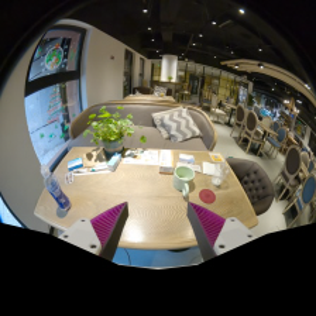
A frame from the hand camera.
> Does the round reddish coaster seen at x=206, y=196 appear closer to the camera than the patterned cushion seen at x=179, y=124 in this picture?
Yep
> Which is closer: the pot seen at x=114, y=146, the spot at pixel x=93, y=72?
pot seen at x=114, y=146
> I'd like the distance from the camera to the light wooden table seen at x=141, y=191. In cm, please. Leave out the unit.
56.1
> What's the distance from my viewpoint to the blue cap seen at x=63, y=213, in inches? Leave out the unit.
15.0
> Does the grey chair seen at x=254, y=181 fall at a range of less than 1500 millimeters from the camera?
Yep
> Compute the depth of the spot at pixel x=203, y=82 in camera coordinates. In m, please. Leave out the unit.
5.161
